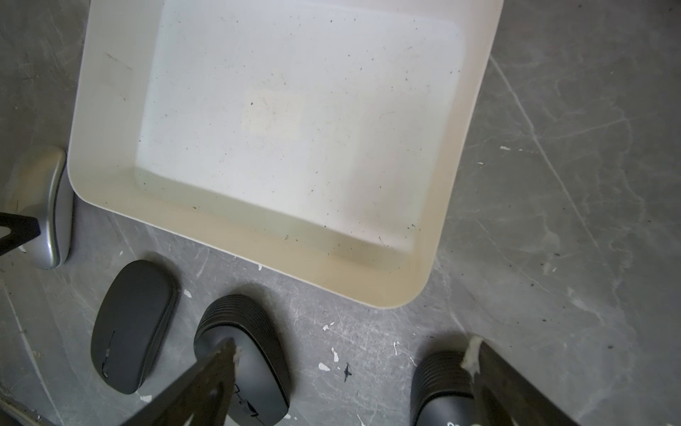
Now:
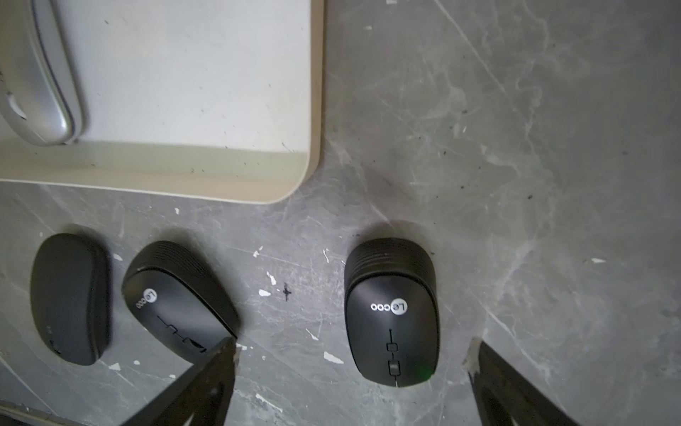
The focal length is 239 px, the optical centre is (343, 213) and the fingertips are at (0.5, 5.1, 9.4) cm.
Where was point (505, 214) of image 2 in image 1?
[583, 357]
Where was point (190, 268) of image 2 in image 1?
[264, 329]
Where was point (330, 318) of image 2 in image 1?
[384, 411]
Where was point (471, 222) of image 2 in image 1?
[548, 355]
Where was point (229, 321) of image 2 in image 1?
[287, 389]
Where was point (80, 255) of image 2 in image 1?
[158, 287]
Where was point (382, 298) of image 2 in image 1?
[461, 419]
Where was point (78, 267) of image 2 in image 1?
[154, 297]
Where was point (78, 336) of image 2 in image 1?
[131, 364]
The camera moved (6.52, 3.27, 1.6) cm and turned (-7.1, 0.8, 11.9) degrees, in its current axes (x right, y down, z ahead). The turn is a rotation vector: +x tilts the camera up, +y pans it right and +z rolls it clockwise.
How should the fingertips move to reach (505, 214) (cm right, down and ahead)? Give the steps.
Match in image 1: (583, 357)
Lens distortion: small
Without the rotation = (583, 357) rotated by (7.1, -0.8, -11.9) degrees = (585, 270)
Shift in x = 585 − 505 = 80 px
Pixels from centre = 585 − 343 = 242 px
Depth = (focal length × move right − pixels from centre × move ahead) ÷ shift = (239 × 6.52 − 242 × 1.6) ÷ 80 = (1558.28 − 387.2) ÷ 80 = 1171.08 ÷ 80 = 14.6 cm
Right of the camera = (x − centre x) × depth ÷ focal length = (505 − 343) × 14.6 ÷ 239 = 9.9 cm
Down from the camera = (y − centre y) × depth ÷ focal length = (214 − 213) × 14.6 ÷ 239 = 0.1 cm
From the fingertips = (right, down, depth) − fingertips = (9.9, 0.1, 14.6) − (0.5, 5.1, 9.4) = (9.4, -5.0, 5.2) cm
Is that point where the fingertips would close? no
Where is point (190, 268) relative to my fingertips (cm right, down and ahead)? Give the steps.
Match in image 1: (264, 329)
Lens distortion: small
Without the rotation = (264, 329) rotated by (7.1, -0.8, -11.9) degrees = (286, 308)
Shift in x = 286 − 190 = 96 px
Pixels from centre = 286 − 343 = -57 px
Depth = (focal length × move right − pixels from centre × move ahead) ÷ shift = (239 × 6.52 − (-57) × 1.6) ÷ 96 = (1558.28 − (-91.2)) ÷ 96 = 1649.48 ÷ 96 = 17.2 cm
Right of the camera ≈ -11.0 cm
Down from the camera ≈ 3.7 cm
From the fingertips = (right, down, depth) − fingertips = (-11.0, 3.7, 17.2) − (0.5, 5.1, 9.4) = (-11.5, -1.4, 7.8) cm
Is that point where the fingertips would close? no
